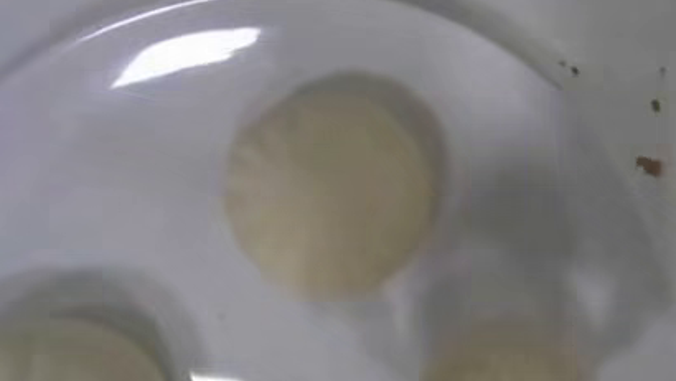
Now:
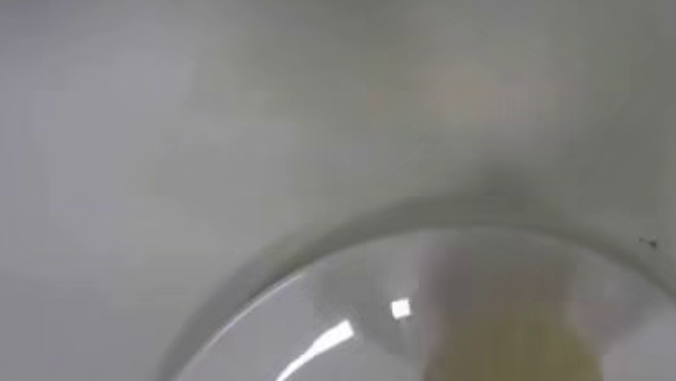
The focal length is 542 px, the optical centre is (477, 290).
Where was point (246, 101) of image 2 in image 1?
out of view
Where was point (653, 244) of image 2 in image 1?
[575, 71]
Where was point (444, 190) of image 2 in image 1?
out of view
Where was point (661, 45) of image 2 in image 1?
out of view
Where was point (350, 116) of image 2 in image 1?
out of view
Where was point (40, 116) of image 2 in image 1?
out of view
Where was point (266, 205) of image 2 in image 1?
out of view
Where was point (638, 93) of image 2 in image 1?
out of view
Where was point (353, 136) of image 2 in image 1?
out of view
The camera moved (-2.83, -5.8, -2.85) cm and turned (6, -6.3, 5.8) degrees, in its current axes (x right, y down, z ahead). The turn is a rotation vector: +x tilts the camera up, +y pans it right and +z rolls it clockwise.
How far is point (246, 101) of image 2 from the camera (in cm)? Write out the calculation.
Match in image 1: out of view, so can't triangulate
Depth by eye ≈ 26.9 cm
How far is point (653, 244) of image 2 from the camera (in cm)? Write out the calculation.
Match in image 1: (575, 71)
Lens distortion: small
Without the rotation = (575, 71) rotated by (-6, 6.3, -5.8) degrees = (613, 119)
Parallax in y = 119 - 244 = -125 px
Pixels from centre = 119 - 290 = -171 px
Depth = (focal length × move down - pixels from centre × move ahead) / parallax = (542 × (-5.8) - (-171) × (-2.85)) / (-125) = (-3143.6 - 487.35) / (-125) = -3630.95 / (-125) = 29.0 cm
